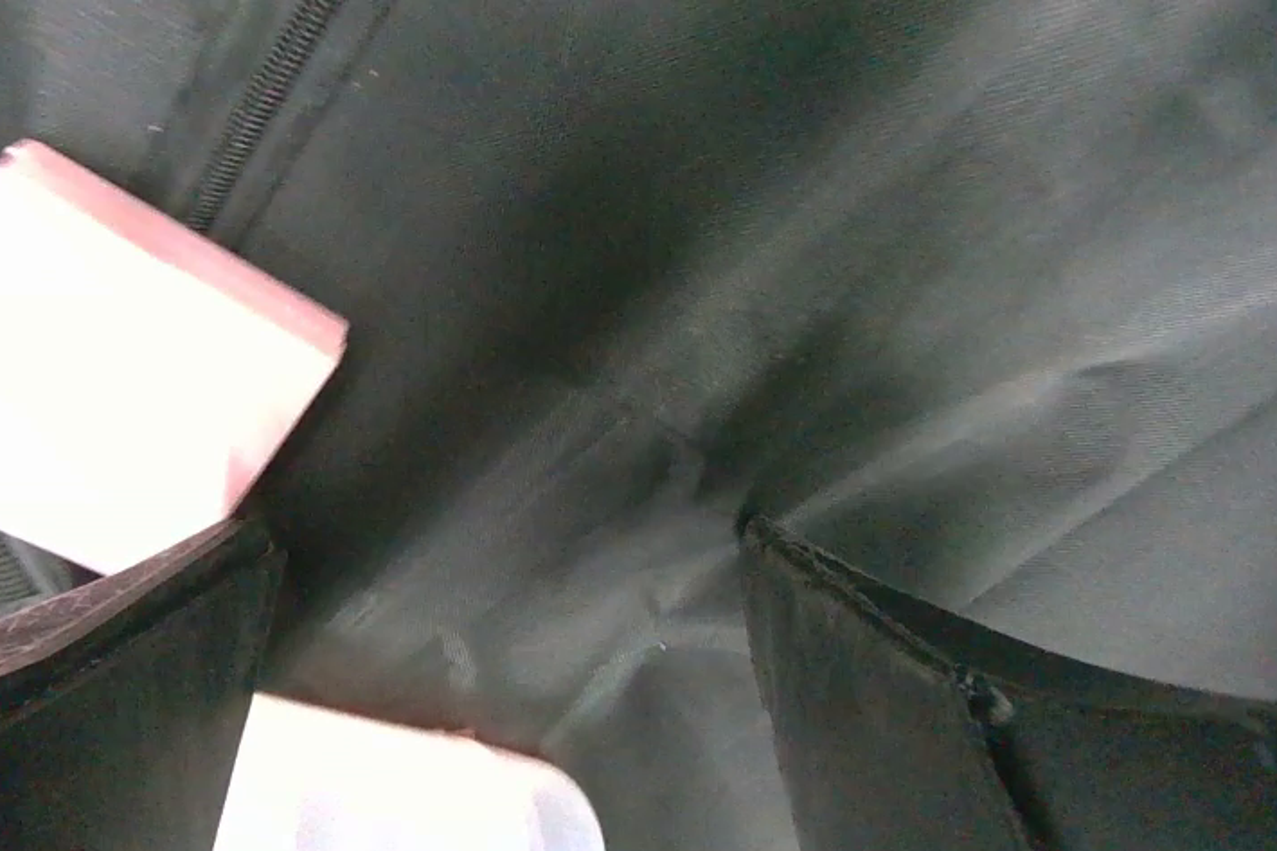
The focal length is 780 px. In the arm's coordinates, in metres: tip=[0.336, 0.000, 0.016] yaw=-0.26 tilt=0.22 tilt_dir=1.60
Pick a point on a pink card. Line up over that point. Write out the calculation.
Pink card: pixel (130, 360)
Going straight down, the gripper lands at: (499, 530)
Error right in the picture ≈ -0.055 m
Error up in the picture ≈ 0.042 m
Picture right, in the arm's axes = (cos(yaw), sin(yaw)) = (cos(-0.26), sin(-0.26)) = (0.966, -0.257)
Picture up, in the arm's axes = (-sin(yaw), cos(yaw)) = (0.257, 0.966)
Move = error right * picture right + error up * picture up = -0.055 * (0.966, -0.257) + 0.042 * (0.257, 0.966) = (-0.042, 0.055) m
Goal = tip + move = (0.336, 0.000) + (-0.042, 0.055) = (0.294, 0.055) m
Length of the move = sqrt((-0.042)^2 + 0.055^2) = 0.069 m
Lined up already (within 0.02 m)? 0.069 >= 0.02, so no
